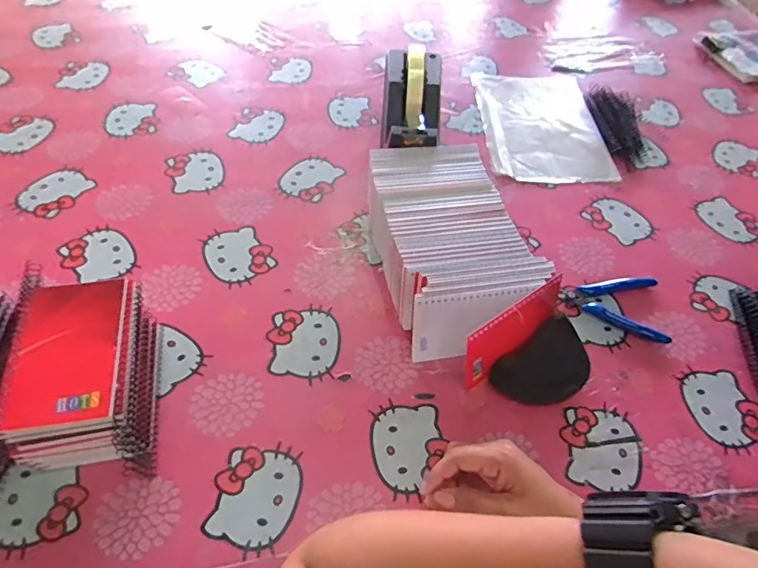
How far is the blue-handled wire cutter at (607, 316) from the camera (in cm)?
55.7
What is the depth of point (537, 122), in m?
0.753
